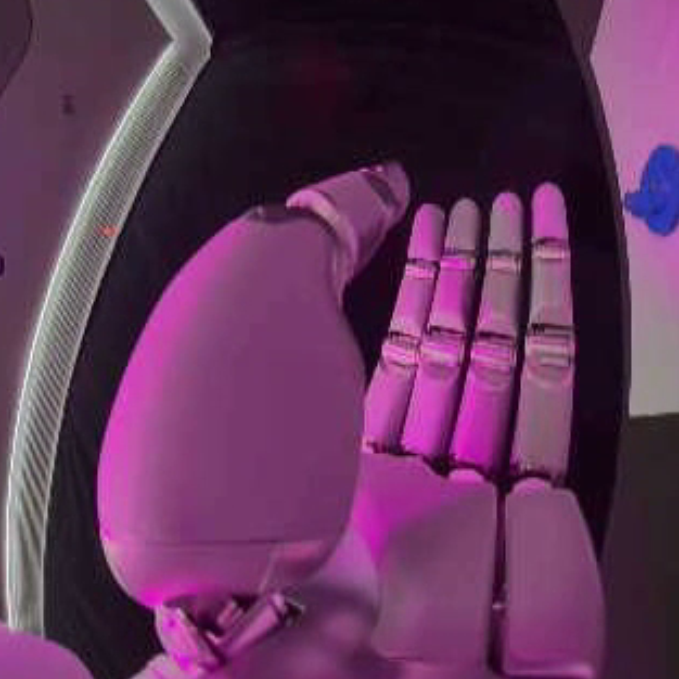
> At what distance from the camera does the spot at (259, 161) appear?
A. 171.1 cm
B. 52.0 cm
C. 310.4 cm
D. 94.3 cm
D
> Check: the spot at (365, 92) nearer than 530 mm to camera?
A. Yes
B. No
B
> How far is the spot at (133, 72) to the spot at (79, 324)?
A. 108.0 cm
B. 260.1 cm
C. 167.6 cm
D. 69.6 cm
A
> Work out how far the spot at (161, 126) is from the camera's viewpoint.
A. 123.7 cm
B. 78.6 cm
A
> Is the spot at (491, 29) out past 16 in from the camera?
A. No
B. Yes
B
